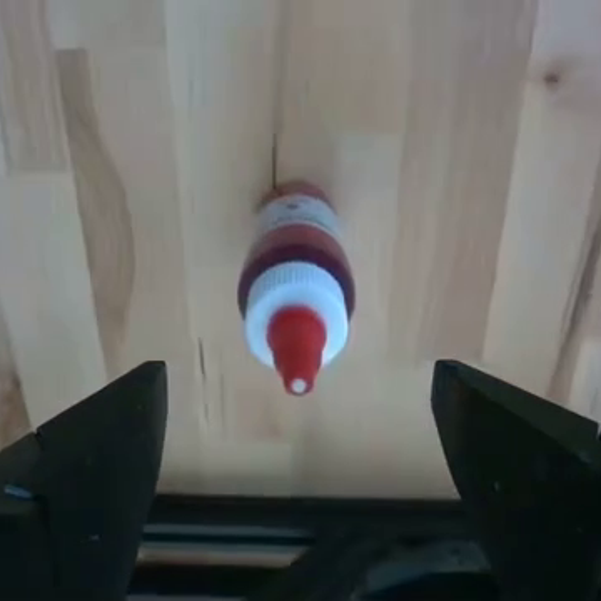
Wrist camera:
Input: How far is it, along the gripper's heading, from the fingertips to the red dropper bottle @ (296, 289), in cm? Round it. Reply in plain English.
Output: Counting only the direction the gripper points, the red dropper bottle @ (296, 289) is ahead of the jaw tips by 4 centimeters.
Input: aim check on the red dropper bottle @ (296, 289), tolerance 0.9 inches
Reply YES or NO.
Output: YES
